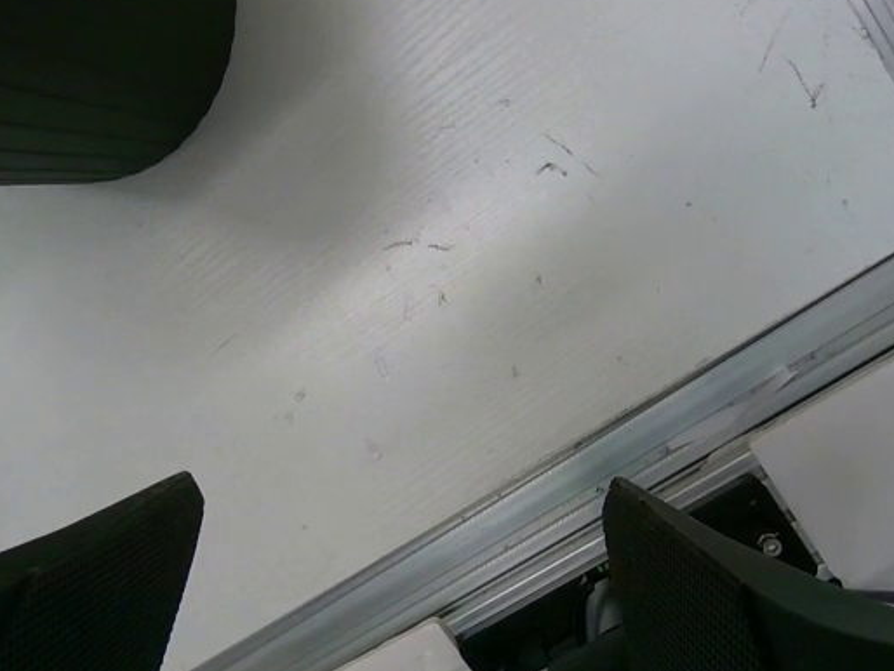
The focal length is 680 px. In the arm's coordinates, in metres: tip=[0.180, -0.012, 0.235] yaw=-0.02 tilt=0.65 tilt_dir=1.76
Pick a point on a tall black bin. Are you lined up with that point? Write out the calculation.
Tall black bin: pixel (0, 84)
Where the gripper would land if it went straight down: (485, 343)
Gap right in the image ≈ -0.146 m
Gap up in the image ≈ 0.102 m
Image right, in the arm's axes = (cos(yaw), sin(yaw)) = (cos(-0.02), sin(-0.02)) = (1.000, -0.020)
Image up, in the arm's axes = (-sin(yaw), cos(yaw)) = (0.020, 1.000)
Move = gap right × image right + gap up × image up = -0.146 × (1.000, -0.020) + 0.102 × (0.020, 1.000) = (-0.144, 0.105) m
Target = tip + move = (0.180, -0.012) + (-0.144, 0.105) = (0.036, 0.093) m
Distance to move = √((-0.144)² + 0.105²) = 0.178 m
Lined up (within 0.02 m)? 0.178 ≥ 0.02, so no
